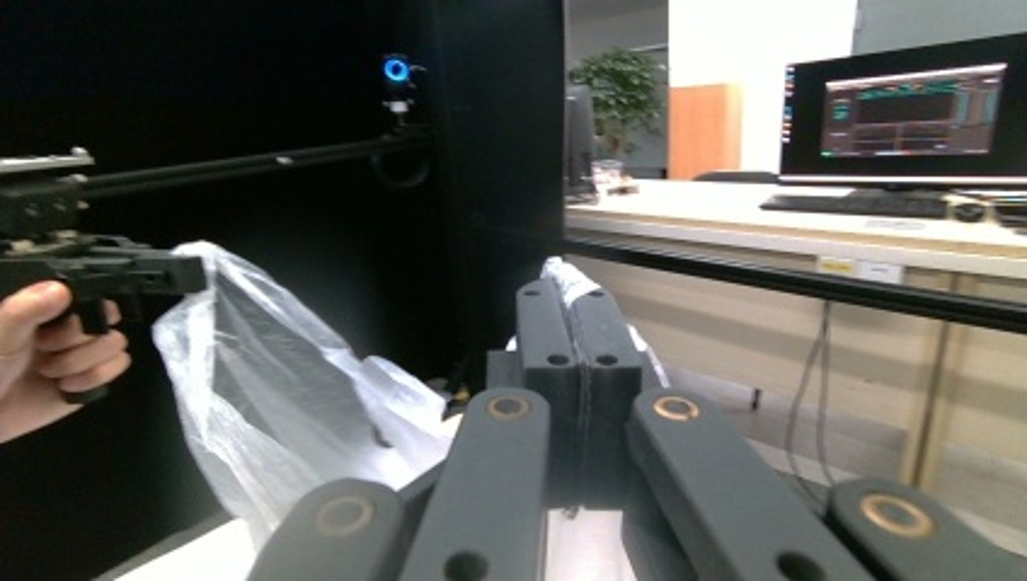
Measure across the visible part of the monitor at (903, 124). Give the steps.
Real size ≈ 34.2 cm
Edges: (903, 52), (903, 182)
Size in pixels = 182 − 52 = 130 px
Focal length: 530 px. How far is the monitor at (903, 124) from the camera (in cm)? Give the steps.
Depth = focal length × real size ÷ size in pixels = 530 × 34.2 ÷ 130 = 139.4 cm
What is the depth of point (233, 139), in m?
1.256
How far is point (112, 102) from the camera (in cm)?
108.3
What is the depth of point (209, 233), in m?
1.248
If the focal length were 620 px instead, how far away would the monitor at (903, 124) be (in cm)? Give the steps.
Depth = focal length × real size ÷ size in pixels = 620 × 34.2 ÷ 130 = 163.1 cm
